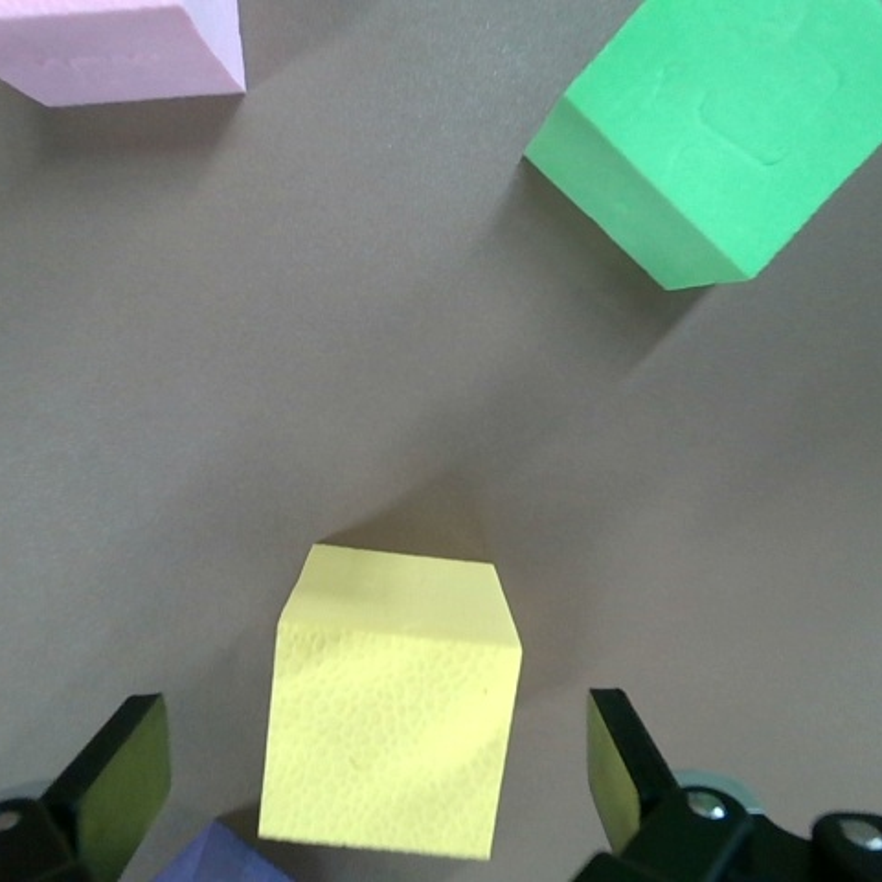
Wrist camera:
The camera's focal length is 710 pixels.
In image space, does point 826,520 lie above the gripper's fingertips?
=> yes
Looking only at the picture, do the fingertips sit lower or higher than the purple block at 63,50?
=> lower
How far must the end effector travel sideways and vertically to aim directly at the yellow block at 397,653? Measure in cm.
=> 0.4 cm right; 0.5 cm up
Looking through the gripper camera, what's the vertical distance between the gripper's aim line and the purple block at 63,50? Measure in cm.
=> 15.3 cm up
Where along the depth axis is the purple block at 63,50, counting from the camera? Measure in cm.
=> 16.9 cm
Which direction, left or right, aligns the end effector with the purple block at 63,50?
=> left
